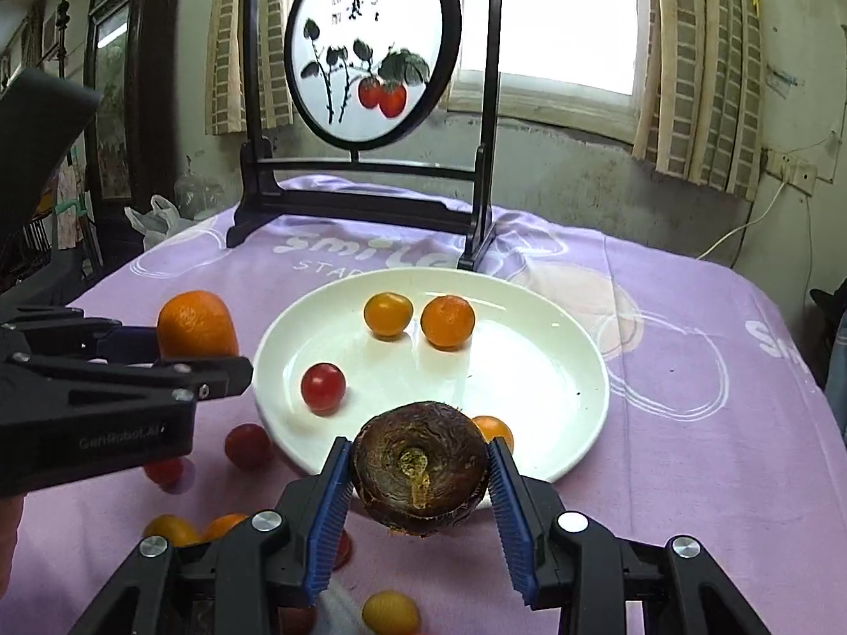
**Which side should I shove the orange at <196, 322> from, right or left, so it slides out of the frame across the closer side edge?**
right

**Sliding the dark brown round fruit at <419, 465> away from the orange at <196, 322>? Push it left or right, as the camera sees it?**
right

**In a camera frame with z pointing forward, is the z-offset from the red tomato at <323, 387> to the orange at <196, 322> negative or positive?**
negative

